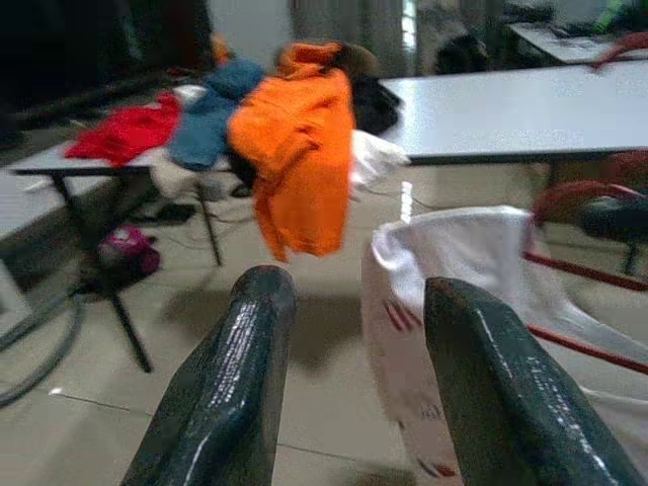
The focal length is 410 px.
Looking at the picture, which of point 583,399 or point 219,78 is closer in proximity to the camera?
point 583,399

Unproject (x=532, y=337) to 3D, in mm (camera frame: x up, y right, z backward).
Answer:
(-16, 35, -69)

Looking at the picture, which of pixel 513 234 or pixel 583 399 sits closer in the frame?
pixel 583 399

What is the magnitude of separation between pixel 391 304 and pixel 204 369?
32.6 centimetres

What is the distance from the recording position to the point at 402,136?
0.821m

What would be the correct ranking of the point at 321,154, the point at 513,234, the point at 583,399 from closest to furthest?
the point at 583,399 → the point at 513,234 → the point at 321,154

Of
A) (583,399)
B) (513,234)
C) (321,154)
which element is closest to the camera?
(583,399)

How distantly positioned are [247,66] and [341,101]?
25.2cm

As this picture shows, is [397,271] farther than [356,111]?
No

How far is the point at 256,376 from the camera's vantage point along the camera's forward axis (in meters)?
0.063

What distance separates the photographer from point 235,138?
0.732 metres

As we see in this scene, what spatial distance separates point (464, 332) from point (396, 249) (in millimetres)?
309

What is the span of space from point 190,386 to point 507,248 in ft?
1.054

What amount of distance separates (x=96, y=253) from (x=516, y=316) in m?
1.117

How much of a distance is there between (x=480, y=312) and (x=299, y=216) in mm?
683

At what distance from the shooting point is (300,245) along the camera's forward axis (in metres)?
0.780

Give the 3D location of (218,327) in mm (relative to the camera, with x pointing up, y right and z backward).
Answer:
(-15, -19, -72)

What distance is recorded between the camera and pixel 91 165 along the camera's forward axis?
2.768ft

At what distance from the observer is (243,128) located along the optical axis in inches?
28.82

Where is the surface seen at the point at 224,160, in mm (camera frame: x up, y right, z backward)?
(156, -191, -762)

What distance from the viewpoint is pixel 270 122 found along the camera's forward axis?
72.5 centimetres

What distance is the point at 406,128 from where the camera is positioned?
0.859 m

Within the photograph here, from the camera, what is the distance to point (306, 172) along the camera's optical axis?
2.346 ft
